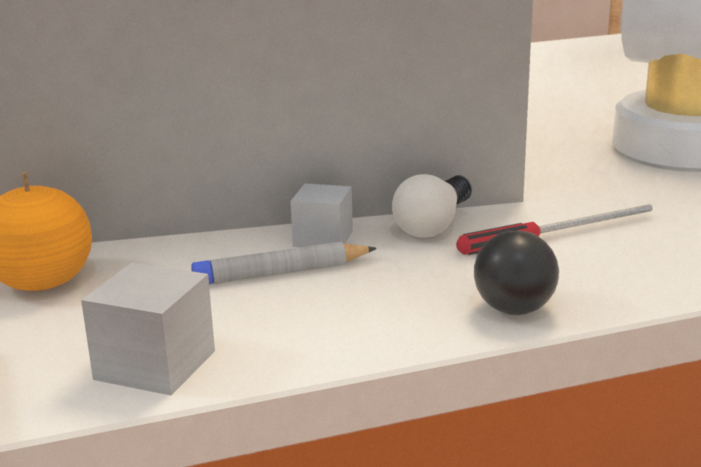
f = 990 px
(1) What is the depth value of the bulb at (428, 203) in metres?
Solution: 0.577
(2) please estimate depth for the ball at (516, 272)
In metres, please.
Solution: 0.482
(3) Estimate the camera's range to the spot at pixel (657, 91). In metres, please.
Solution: 0.705
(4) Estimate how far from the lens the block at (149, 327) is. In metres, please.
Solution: 0.435
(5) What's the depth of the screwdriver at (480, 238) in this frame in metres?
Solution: 0.571
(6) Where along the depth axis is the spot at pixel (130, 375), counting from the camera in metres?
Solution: 0.450
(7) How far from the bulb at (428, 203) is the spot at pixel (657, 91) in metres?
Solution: 0.230
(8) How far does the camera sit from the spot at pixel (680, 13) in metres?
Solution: 0.665
